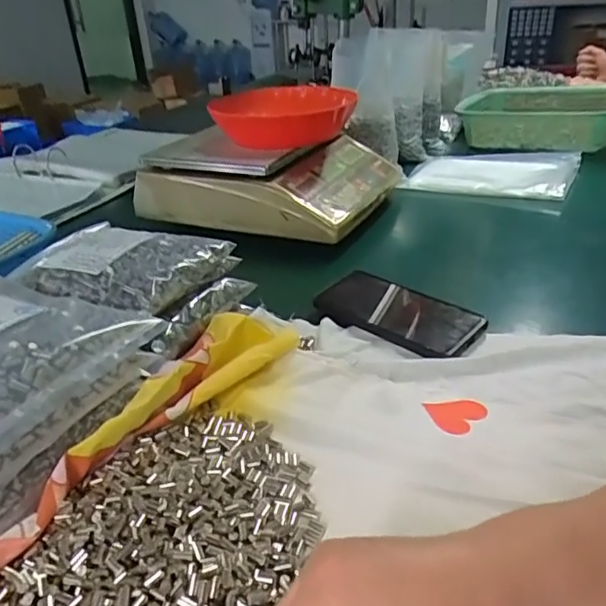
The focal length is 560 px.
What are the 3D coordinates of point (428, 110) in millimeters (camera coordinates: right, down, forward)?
(242, -371, 1073)

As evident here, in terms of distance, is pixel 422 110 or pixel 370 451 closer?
pixel 370 451

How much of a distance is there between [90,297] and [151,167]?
0.356 m

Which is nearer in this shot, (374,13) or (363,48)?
(363,48)

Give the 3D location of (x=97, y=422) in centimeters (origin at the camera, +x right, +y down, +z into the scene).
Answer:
(-14.6, 8.5, 39.6)

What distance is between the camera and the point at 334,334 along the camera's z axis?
54.1cm

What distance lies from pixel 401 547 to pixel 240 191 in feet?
1.842

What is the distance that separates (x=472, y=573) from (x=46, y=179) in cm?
99.6

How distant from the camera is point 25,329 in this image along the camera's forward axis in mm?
383

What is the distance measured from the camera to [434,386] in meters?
0.459

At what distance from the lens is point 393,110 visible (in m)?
0.954

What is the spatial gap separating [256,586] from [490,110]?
3.188 ft

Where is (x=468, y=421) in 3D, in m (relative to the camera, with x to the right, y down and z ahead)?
(0.125, 0.090, 0.423)

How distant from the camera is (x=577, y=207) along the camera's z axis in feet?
3.339

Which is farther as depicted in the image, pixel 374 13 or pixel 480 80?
pixel 374 13

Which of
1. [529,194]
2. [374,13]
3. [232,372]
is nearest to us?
[232,372]

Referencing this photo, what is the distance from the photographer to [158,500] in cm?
35.3

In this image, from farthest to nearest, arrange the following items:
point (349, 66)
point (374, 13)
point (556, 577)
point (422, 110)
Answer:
1. point (374, 13)
2. point (422, 110)
3. point (349, 66)
4. point (556, 577)

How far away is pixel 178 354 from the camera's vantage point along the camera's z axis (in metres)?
0.470

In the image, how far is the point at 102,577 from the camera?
30.6cm

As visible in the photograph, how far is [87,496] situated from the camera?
355mm

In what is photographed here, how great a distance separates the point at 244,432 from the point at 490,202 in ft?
1.900

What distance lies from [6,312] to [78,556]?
177 millimetres
